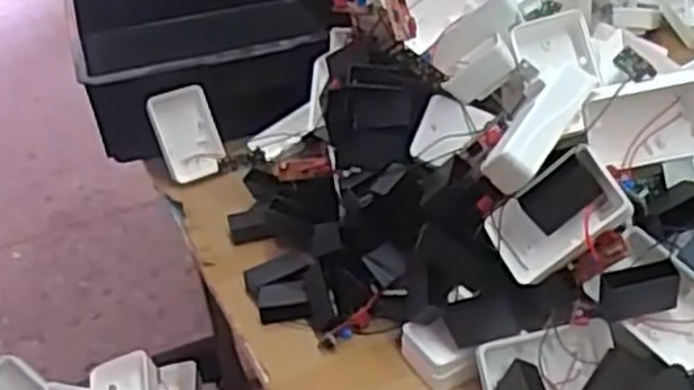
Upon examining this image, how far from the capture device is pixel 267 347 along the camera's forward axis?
2.203 feet

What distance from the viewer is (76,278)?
215.3 centimetres

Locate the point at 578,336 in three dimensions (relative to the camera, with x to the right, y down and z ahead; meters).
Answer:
(0.155, 0.095, 0.571)

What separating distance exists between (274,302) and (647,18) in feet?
2.199

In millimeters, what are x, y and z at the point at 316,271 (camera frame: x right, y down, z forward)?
(-23, 61, 706)

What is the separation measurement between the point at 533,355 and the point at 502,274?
5.8 centimetres

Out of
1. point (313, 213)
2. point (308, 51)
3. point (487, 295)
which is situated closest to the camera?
point (487, 295)

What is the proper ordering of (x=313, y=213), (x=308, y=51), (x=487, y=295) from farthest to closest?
(x=308, y=51)
(x=313, y=213)
(x=487, y=295)

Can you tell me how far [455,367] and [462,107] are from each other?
0.187 metres

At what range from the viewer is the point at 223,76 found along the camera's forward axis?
926mm

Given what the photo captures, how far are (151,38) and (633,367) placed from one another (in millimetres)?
1005

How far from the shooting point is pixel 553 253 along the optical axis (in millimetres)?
565

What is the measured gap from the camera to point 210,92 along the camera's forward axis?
923mm

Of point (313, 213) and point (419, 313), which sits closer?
point (419, 313)

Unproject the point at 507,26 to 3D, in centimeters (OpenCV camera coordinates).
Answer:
(11.6, -12.1, 61.2)

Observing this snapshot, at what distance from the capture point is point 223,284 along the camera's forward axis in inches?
28.97

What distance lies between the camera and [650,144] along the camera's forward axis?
576mm

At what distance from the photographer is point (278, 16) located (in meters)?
1.353

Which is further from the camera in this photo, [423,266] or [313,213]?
[313,213]

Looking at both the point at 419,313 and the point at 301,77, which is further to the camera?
the point at 301,77

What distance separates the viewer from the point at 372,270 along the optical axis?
65.2 centimetres

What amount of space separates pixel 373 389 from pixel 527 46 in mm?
272

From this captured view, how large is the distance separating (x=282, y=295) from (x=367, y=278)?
80 millimetres
